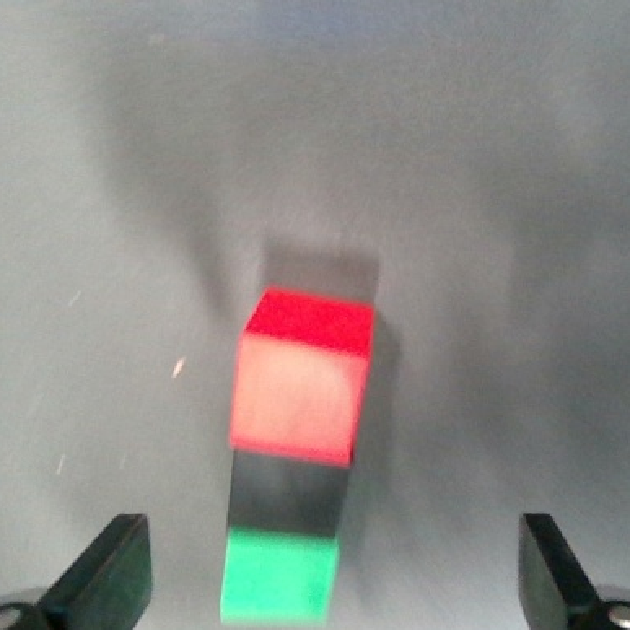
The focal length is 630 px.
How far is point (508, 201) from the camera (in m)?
0.182
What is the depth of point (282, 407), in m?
0.159
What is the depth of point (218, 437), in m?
0.211
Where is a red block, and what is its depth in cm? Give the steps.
Pixel: (303, 357)
Edges: (237, 365), (364, 387)
Apparent size = √((364 − 237)² + (387 − 365)²) = 129 px
Real size ≈ 3.2 cm
Distance from the camera = focal length × real size ÷ apparent size = 630 × 3.2 ÷ 129 = 15.6 cm
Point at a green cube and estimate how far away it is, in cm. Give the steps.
Pixel: (279, 580)
Edges: (225, 574), (332, 586)
Apparent size = √((332 − 225)² + (586 − 574)²) = 108 px
Real size ≈ 3.1 cm
Distance from the camera = focal length × real size ÷ apparent size = 630 × 3.1 ÷ 108 = 18.1 cm
